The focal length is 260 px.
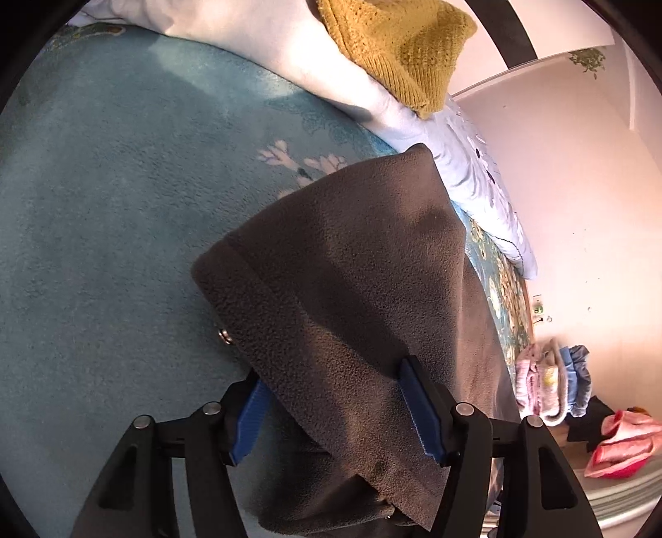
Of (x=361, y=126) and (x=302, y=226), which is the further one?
(x=361, y=126)

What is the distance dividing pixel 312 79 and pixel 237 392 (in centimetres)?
25.0

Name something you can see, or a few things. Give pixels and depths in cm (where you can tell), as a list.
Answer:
- mustard knitted garment (397, 45)
- dark grey fleece garment (343, 289): 11.0 cm

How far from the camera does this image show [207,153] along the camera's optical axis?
0.12 metres

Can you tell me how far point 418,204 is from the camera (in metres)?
0.15

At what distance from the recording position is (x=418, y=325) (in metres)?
0.12

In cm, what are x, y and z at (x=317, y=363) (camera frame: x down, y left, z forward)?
(2.9, 0.6, 9.7)

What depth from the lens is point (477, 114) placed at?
2.05 metres

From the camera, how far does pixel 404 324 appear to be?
0.12m

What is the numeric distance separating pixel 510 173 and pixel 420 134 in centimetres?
241.0

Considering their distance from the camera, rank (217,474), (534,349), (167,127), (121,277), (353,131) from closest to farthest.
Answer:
(217,474)
(121,277)
(167,127)
(353,131)
(534,349)

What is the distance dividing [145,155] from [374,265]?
0.14m

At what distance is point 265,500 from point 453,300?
0.15 metres

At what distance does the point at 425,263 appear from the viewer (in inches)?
5.24

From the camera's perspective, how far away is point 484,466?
1.80 inches

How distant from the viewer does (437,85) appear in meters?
0.22

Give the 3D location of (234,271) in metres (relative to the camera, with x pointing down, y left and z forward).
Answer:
(-0.007, 0.038, 0.093)

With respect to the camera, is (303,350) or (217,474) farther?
(303,350)
